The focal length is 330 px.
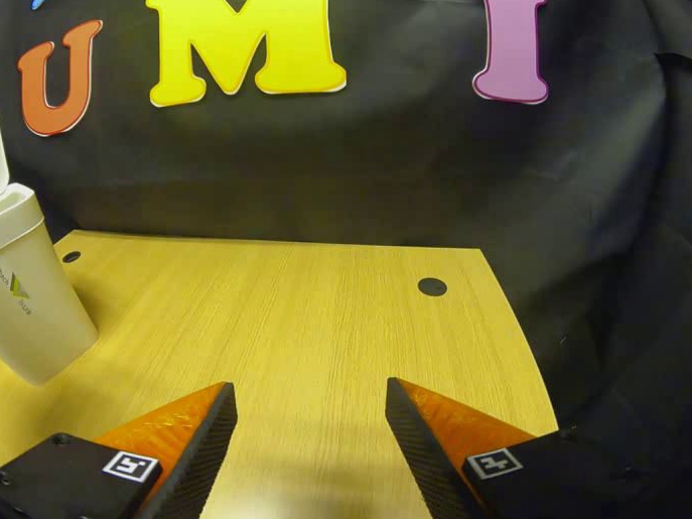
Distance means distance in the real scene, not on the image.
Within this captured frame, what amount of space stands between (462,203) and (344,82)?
32.2cm

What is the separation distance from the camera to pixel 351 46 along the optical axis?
396 millimetres

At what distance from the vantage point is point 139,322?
0.45 meters

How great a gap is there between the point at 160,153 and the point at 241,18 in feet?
1.08

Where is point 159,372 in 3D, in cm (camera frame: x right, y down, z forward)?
(-25.7, 18.6, 37.3)

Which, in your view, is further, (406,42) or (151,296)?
(151,296)

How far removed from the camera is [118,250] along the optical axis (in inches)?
24.67

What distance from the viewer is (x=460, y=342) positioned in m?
0.45

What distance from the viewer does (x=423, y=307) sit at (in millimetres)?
512

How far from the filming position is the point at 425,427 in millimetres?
104

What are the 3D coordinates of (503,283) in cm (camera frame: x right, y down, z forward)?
(35.7, 6.5, 66.7)

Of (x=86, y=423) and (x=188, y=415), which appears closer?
(x=188, y=415)

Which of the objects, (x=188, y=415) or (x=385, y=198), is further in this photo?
(x=385, y=198)

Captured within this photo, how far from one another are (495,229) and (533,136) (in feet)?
0.74

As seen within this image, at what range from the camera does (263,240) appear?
671 millimetres

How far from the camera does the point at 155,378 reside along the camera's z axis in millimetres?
363

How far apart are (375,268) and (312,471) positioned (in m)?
0.41

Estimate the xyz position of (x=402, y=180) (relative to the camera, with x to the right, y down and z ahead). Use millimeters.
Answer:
(101, -155, 545)

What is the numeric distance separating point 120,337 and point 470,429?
52.4 cm

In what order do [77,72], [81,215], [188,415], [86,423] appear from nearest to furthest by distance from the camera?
[188,415] < [86,423] < [77,72] < [81,215]

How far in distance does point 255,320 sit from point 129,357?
21.4 cm

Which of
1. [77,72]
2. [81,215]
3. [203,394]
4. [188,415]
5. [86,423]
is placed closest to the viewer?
[188,415]

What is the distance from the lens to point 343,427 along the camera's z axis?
0.33 metres
